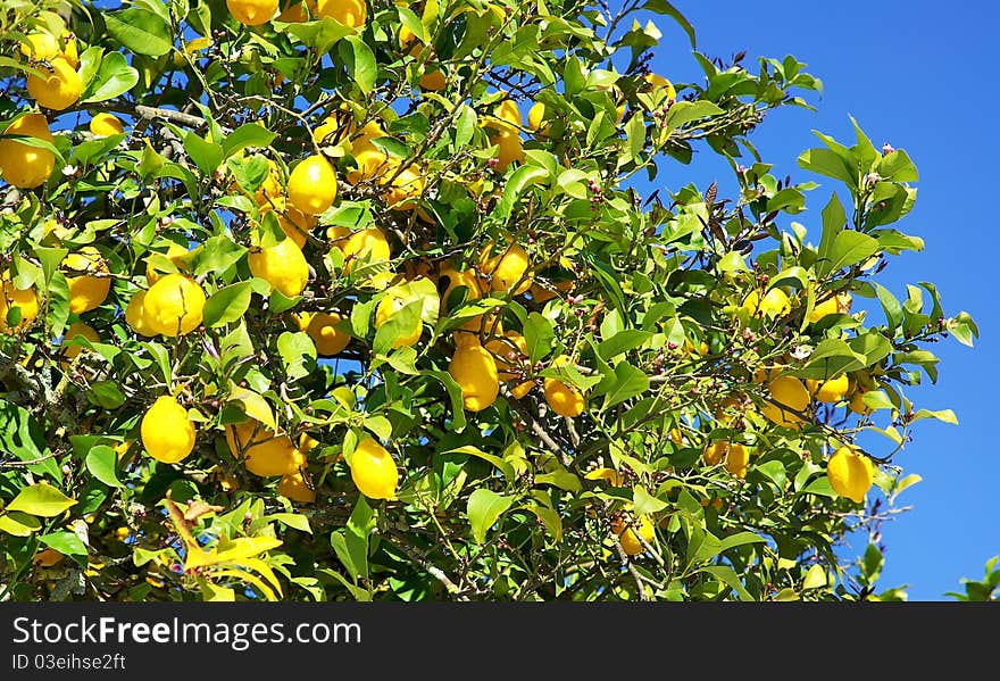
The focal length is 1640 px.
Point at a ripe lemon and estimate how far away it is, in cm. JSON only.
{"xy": [475, 374], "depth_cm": 199.6}
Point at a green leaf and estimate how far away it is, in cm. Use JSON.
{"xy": [41, 500], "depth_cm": 182.5}
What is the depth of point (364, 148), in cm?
206.5
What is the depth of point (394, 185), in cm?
203.5
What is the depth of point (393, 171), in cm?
205.5
